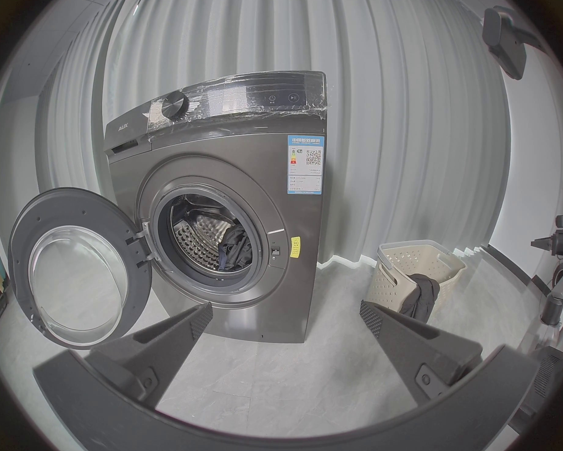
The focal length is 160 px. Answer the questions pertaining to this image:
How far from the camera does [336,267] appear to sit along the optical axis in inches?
40.44

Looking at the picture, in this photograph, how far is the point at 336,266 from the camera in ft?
3.391

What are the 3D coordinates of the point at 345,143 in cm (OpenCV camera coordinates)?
(34.9, -45.1, 77.5)

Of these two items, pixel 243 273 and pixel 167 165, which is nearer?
pixel 167 165

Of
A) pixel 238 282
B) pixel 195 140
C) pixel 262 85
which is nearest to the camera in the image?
pixel 262 85

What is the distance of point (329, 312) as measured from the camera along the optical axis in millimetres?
701

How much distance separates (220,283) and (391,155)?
1066 millimetres

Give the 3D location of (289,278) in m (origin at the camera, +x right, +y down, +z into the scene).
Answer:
(0.020, 0.137, 0.395)

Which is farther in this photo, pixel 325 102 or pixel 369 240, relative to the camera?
pixel 369 240

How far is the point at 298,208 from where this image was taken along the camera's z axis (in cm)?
31.8

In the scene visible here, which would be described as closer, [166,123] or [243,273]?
[166,123]

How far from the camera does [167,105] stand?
0.227 m

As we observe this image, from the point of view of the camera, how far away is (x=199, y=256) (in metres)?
0.574

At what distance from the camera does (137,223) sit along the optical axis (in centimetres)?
37.0

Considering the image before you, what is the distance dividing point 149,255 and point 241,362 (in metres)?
0.507

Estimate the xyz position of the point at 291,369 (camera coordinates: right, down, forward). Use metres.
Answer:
(0.035, 0.535, 0.462)

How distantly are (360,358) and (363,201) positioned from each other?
0.796 m

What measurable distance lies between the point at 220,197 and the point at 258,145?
133mm

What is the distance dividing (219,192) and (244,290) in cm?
28.5

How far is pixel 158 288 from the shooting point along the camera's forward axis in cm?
47.7

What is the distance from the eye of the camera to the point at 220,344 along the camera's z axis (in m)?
0.546

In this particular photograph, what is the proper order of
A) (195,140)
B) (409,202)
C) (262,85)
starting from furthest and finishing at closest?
(409,202), (195,140), (262,85)

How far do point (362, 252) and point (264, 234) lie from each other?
96.2 centimetres
